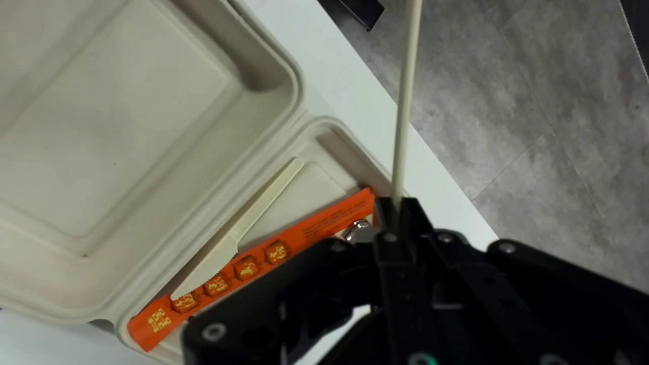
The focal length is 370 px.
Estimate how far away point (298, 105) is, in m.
0.257
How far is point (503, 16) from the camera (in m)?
1.288
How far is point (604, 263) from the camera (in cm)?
192.3
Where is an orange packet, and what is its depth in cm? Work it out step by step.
Location: (160, 317)
Endpoints: (132, 337), (371, 190)
Size in pixels = sqrt((371 - 132)^2 + (337 - 190)^2) = 281 px
Real size ≈ 21.8 cm
Distance = focal length * real size / size in pixels = 370 * 21.8 / 281 = 28.7 cm
